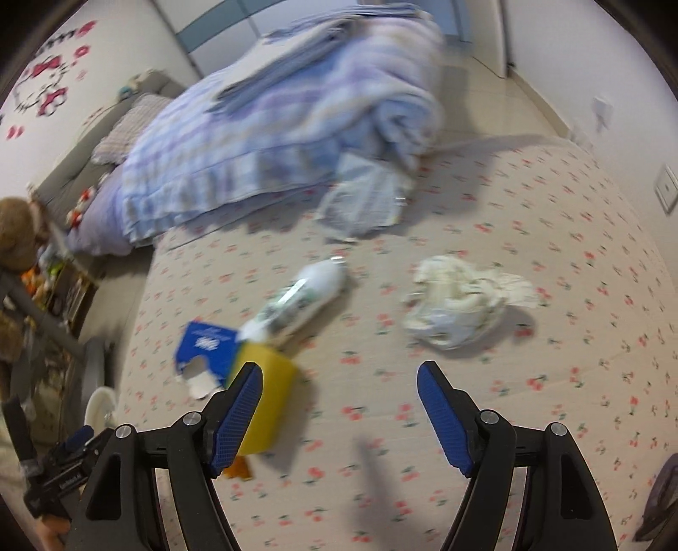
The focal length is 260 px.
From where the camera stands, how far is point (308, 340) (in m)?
0.235

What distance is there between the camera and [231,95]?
0.725 feet

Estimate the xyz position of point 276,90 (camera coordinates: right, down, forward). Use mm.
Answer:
(-72, -229, 215)

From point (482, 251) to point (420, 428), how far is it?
168 mm

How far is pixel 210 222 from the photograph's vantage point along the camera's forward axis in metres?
0.361

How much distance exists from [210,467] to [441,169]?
1.140 ft

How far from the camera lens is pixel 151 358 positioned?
288 mm

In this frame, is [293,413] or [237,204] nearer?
[293,413]

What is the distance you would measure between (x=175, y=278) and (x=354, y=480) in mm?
360

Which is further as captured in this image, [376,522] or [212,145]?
[212,145]

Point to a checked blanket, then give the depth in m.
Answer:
(280,127), 0.235 m

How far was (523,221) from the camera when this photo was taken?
219mm

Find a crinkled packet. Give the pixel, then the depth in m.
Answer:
[365,204], 0.246 m

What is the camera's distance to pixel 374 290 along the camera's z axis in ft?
0.780

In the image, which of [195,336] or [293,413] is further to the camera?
[195,336]

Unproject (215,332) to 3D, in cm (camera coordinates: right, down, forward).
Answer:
(-12.9, 3.5, 24.4)

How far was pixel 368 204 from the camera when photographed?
0.246 meters

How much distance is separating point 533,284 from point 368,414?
0.185m

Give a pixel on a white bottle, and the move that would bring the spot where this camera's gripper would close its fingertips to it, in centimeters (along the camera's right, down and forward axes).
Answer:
(303, 299), offset (-3.2, -3.6, 8.6)

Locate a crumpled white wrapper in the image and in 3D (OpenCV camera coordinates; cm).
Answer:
(460, 303), at (7.9, 0.3, 16.1)

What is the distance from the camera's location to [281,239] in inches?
12.03
